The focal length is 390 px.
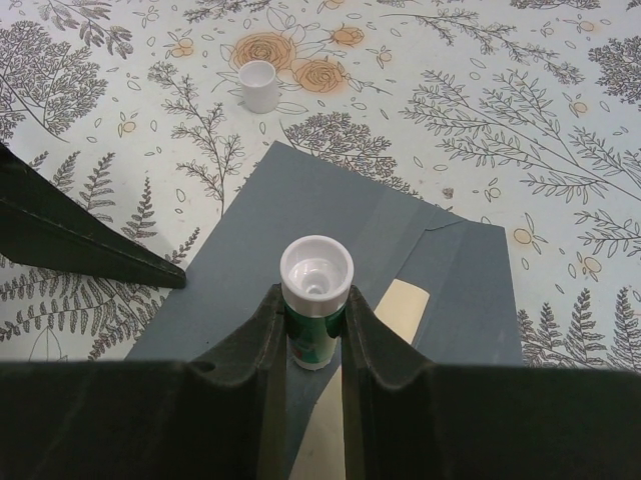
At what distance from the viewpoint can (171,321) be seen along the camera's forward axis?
17.6cm

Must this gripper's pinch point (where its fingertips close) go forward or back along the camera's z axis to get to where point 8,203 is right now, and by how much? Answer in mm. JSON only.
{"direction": "back", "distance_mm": 26}

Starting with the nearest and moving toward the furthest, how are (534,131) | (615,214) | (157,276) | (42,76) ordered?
1. (157,276)
2. (615,214)
3. (534,131)
4. (42,76)

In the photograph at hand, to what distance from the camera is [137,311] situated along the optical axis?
0.585 feet

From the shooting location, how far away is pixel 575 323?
17.3cm

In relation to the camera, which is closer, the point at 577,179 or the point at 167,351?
the point at 167,351

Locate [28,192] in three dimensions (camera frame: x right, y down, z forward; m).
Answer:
(-0.097, -0.017, 0.129)

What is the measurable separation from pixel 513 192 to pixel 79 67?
26.7cm

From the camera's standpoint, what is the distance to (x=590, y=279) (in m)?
0.182

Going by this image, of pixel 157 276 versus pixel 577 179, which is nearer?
pixel 157 276

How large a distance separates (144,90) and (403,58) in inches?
6.25

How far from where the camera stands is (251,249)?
19.0 cm

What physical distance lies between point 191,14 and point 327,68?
4.12 inches

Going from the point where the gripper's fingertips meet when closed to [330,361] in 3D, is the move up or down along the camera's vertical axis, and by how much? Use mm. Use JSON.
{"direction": "down", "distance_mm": 30}

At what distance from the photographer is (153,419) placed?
0.101ft

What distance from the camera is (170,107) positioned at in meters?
0.229

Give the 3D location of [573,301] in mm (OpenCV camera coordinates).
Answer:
(115, 26, 178)

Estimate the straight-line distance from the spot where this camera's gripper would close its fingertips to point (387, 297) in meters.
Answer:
0.043

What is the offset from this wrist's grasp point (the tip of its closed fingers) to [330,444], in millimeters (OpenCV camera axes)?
(5, 59, 4)

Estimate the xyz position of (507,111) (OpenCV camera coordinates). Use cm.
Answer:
(10.7, -7.6, 22.4)

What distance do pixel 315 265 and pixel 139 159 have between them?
6.01 inches

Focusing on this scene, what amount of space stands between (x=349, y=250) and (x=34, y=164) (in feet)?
0.585

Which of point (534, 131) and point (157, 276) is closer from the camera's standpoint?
point (157, 276)

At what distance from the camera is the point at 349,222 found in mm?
195

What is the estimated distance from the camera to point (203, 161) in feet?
0.696

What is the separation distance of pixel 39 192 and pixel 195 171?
0.280 feet

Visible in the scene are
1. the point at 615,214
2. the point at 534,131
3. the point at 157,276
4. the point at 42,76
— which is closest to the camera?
the point at 157,276
